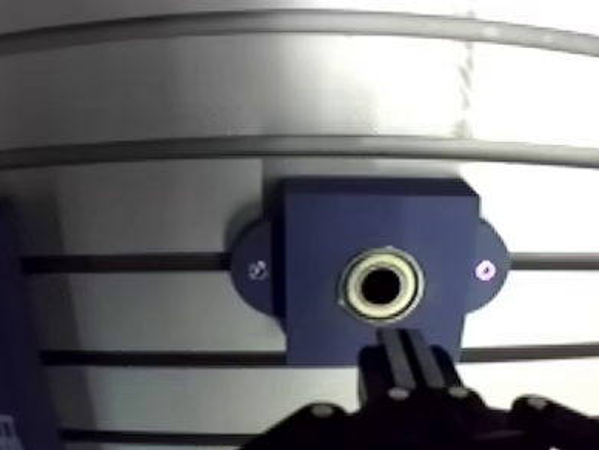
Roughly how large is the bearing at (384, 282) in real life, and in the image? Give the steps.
Actual size ≈ 3.2 cm
Edges: (359, 316), (406, 253)
Size in the image = √((406 − 359)² + (316 − 253)²) = 79 px
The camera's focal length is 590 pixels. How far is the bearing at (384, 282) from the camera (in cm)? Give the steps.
Depth = focal length × actual size / size in the image = 590 × 3.2 / 79 = 23.9 cm
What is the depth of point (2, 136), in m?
0.221
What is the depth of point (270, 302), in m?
0.250
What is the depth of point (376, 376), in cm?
15.4
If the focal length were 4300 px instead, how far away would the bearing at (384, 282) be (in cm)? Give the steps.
Depth = focal length × actual size / size in the image = 4300 × 3.2 / 79 = 174.2 cm
